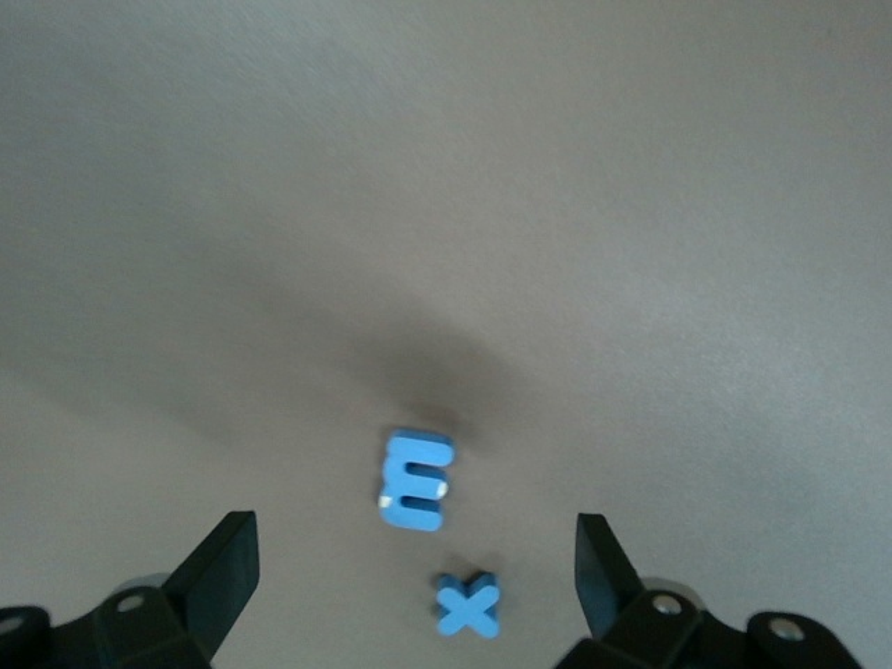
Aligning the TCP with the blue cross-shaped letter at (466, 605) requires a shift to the right.
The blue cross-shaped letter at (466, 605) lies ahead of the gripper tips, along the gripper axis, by 4.3cm.
